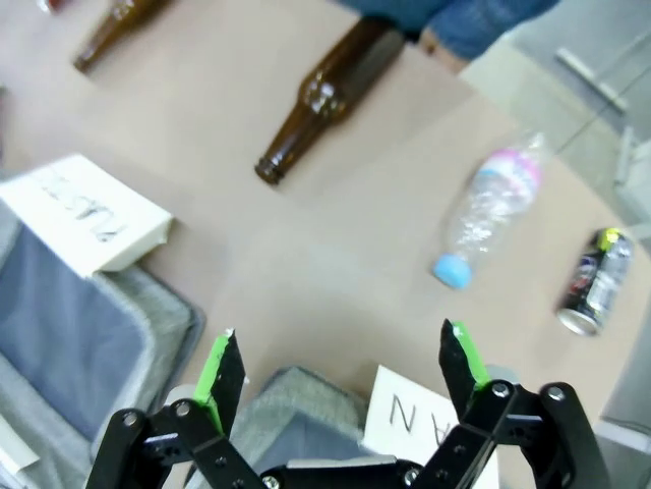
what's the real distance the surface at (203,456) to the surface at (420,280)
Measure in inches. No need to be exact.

approx. 9 in

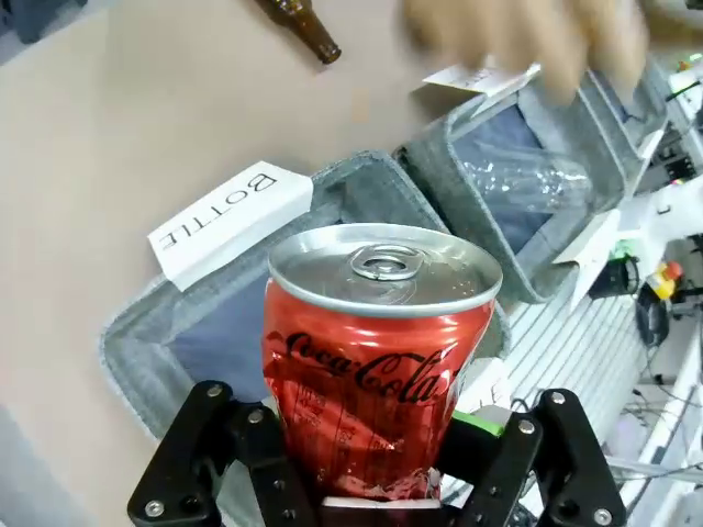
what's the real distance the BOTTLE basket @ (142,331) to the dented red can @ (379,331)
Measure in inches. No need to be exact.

approx. 11 in

